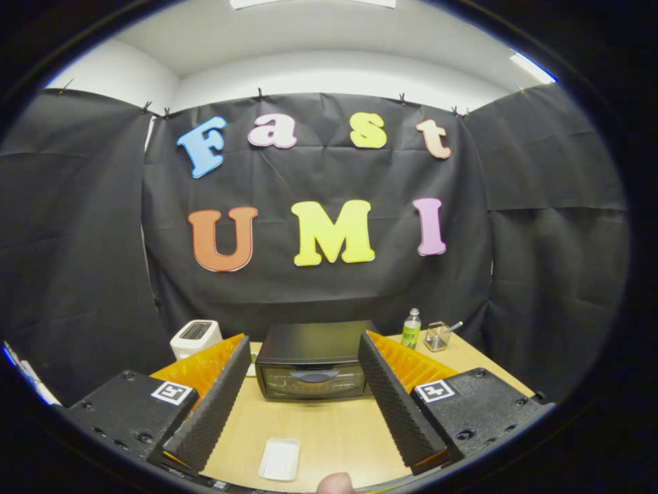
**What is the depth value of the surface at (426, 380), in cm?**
8.0 cm.

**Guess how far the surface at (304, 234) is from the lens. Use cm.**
97.0 cm.

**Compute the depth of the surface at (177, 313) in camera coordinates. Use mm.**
867 mm.

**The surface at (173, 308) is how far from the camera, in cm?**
86.4 cm.

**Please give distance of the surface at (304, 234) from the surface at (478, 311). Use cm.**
117.2 cm.

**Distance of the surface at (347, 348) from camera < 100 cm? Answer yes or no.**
Yes.

